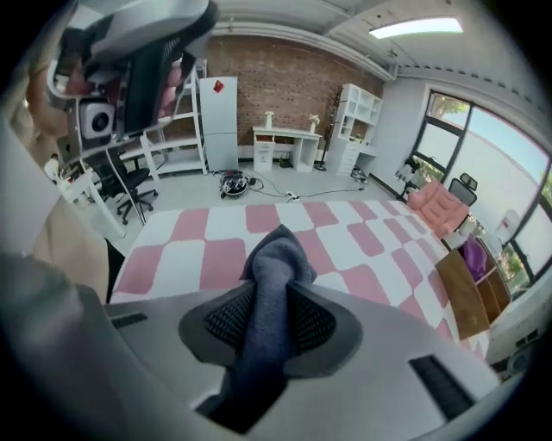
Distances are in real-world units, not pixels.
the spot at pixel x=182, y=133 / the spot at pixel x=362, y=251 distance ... 302.3cm
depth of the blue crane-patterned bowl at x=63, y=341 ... not in the image
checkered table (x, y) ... x=216, y=232
